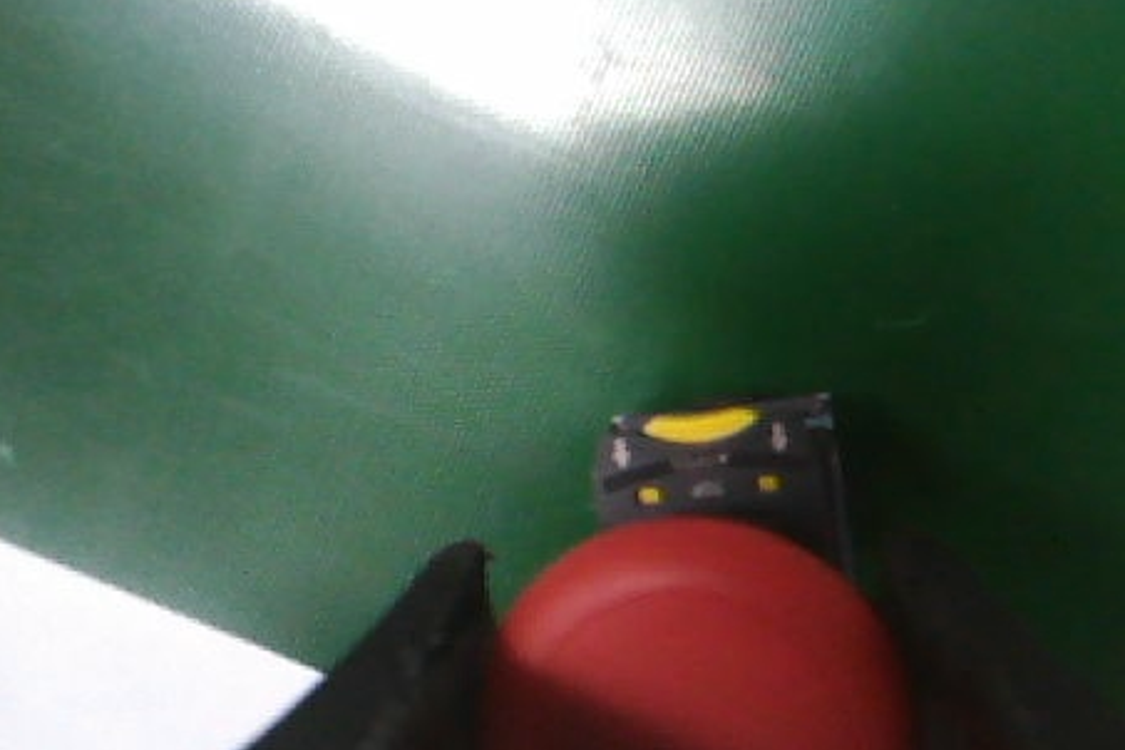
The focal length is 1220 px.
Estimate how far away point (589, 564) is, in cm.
9.9
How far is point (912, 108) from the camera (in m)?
0.18
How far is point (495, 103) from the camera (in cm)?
17.8
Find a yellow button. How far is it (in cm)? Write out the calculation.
Pixel: (684, 425)
Edges: (647, 432), (755, 422)
Apparent size = √((755 - 647)² + (432 - 422)²) = 108 px
Actual size ≈ 1.1 cm
Depth = focal length · actual size / apparent size = 1220 · 1.1 / 108 = 12.4 cm
